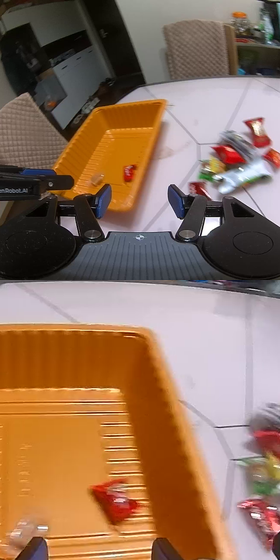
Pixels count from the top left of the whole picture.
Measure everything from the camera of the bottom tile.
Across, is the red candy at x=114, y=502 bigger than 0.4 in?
Yes.
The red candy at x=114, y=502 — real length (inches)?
1.5
